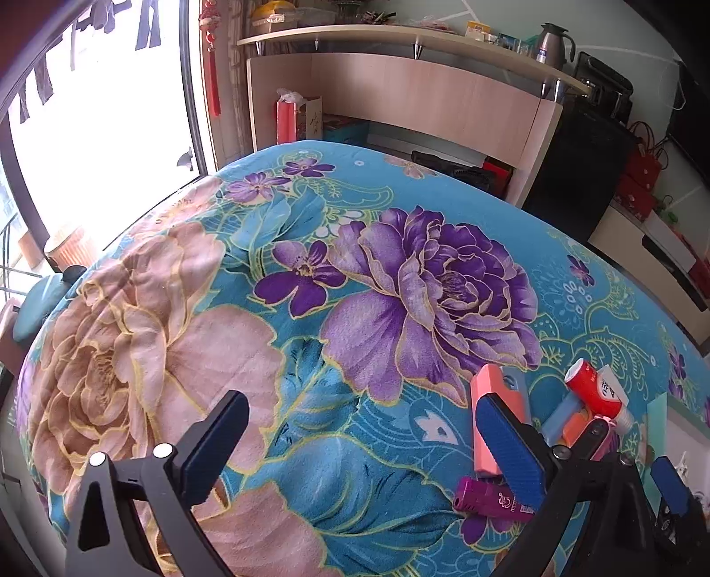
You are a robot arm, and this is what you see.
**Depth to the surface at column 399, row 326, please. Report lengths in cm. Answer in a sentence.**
The depth of the surface at column 399, row 326 is 18.6cm.

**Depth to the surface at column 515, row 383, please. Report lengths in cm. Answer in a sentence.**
The depth of the surface at column 515, row 383 is 14.8cm.

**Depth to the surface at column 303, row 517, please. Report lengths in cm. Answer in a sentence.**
The depth of the surface at column 303, row 517 is 10.9cm.

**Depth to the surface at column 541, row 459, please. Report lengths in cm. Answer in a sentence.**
The depth of the surface at column 541, row 459 is 6.1cm.

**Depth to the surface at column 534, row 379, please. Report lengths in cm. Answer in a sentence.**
The depth of the surface at column 534, row 379 is 16.8cm.

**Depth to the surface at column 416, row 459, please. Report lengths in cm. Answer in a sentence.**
The depth of the surface at column 416, row 459 is 13.4cm.

